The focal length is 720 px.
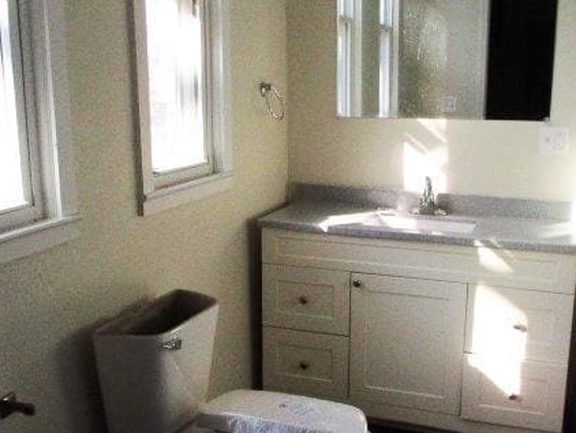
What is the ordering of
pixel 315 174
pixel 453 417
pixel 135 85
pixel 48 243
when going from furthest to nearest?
pixel 315 174 > pixel 453 417 > pixel 135 85 > pixel 48 243

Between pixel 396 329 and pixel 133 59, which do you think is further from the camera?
pixel 396 329

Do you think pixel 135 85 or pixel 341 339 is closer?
pixel 135 85

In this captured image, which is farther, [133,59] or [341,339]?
[341,339]

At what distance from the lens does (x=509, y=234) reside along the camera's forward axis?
266cm

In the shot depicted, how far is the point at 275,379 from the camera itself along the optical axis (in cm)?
303

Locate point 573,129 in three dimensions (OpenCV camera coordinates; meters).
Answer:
(1.14, -0.35, 2.84)

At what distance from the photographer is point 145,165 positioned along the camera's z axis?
217 centimetres

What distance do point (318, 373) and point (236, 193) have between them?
2.70ft

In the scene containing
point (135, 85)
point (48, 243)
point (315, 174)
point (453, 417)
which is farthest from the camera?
point (315, 174)

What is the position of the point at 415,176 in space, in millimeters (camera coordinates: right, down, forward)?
(557, -172, 3118)

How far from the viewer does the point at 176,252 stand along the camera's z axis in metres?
2.42

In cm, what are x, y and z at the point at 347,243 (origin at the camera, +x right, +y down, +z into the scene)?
(23, 11, 280)

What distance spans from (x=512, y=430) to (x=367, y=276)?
81cm

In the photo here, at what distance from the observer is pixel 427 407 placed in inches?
110

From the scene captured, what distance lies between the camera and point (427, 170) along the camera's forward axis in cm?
309

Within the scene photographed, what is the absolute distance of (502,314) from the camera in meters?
2.62

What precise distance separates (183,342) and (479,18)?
178cm

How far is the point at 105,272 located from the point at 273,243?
3.22 feet

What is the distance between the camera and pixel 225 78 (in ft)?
8.68

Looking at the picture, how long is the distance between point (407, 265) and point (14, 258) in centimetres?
151

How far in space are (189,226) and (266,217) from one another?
1.69ft

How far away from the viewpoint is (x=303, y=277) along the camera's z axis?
289cm
